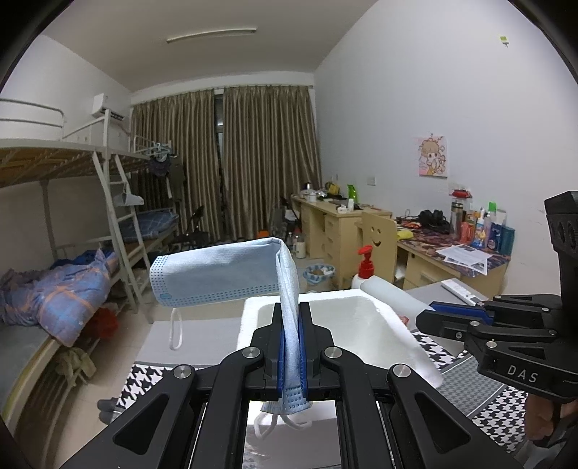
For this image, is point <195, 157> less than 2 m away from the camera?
no
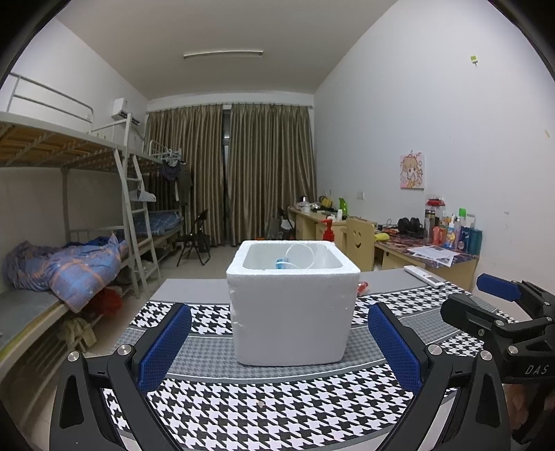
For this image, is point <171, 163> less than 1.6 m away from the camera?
no
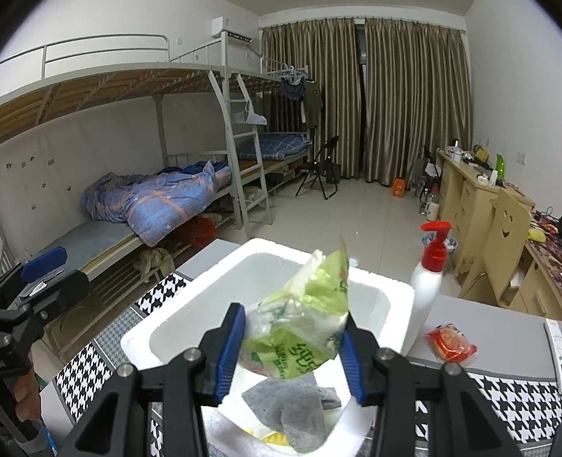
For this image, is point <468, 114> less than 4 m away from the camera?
yes
